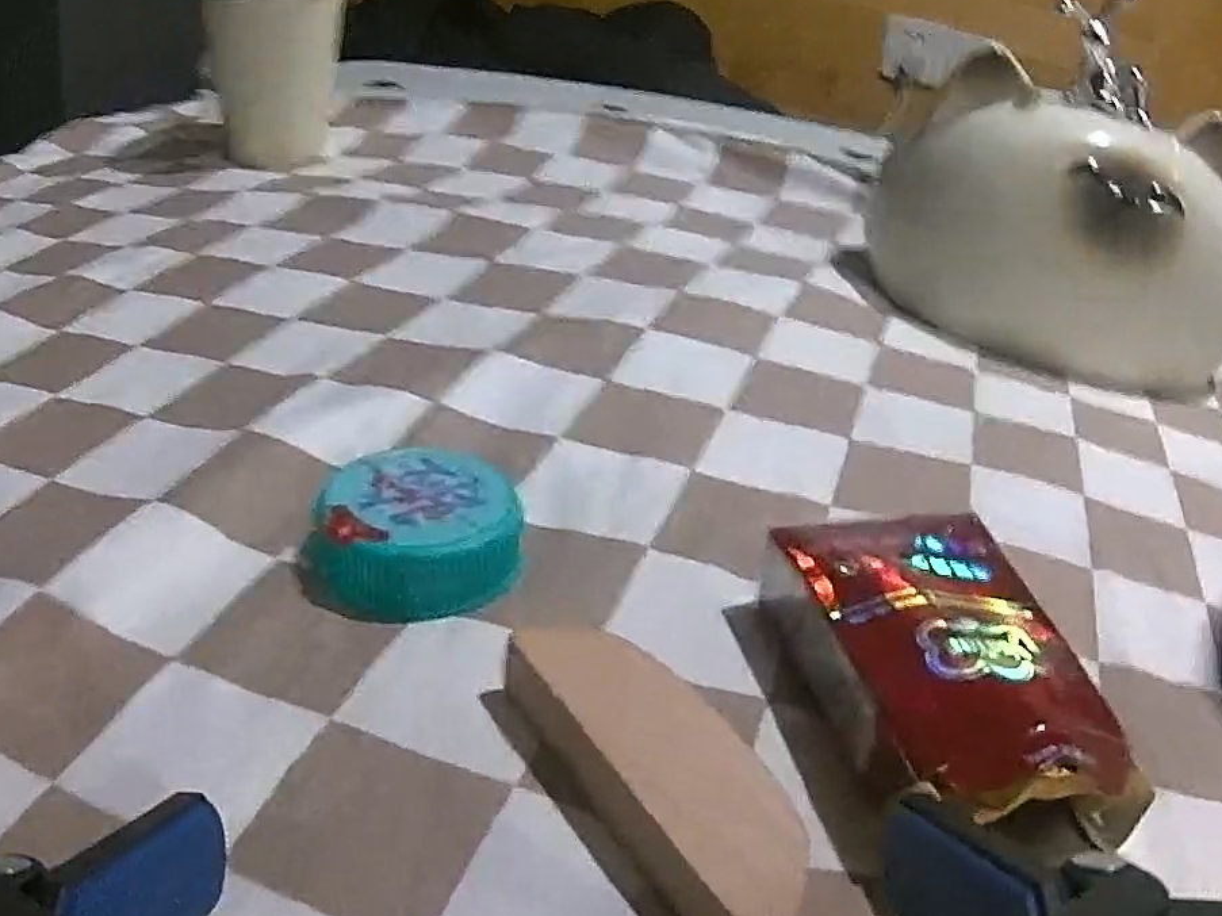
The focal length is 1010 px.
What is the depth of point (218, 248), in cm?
39.8
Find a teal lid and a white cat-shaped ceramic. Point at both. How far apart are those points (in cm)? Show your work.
Teal lid: pixel (420, 532), depth ~ 21.8 cm
White cat-shaped ceramic: pixel (1060, 259), depth ~ 34.3 cm
Offset across the image ~ 25.1 cm
Depth offset = 34.3 - 21.8 = 12.5 cm
Straight-line distance = sqrt(offset across the image**2 + depth offset**2) = sqrt(25.1**2 + 12.5**2) = 28.0 cm
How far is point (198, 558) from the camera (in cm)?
22.8
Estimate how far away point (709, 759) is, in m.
0.179
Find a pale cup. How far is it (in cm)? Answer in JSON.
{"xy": [271, 69], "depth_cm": 46.9}
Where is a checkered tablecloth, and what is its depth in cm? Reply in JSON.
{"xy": [180, 340], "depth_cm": 32.3}
